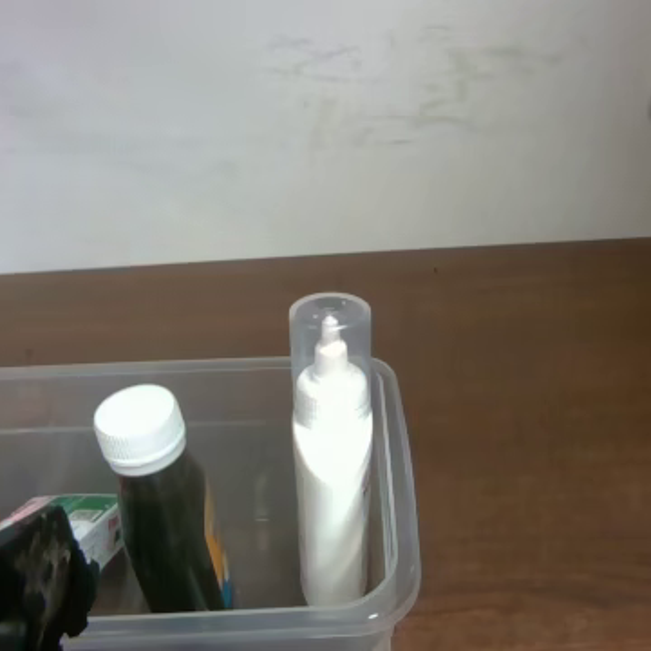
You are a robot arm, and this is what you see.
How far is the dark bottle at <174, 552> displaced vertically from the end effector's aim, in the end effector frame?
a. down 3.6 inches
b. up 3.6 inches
a
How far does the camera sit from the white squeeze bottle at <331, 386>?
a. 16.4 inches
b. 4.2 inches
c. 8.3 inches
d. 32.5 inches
c
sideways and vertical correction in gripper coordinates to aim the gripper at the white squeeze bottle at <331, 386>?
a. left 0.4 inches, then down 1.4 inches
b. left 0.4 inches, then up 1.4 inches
a
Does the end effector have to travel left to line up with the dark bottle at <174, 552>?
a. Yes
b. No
a
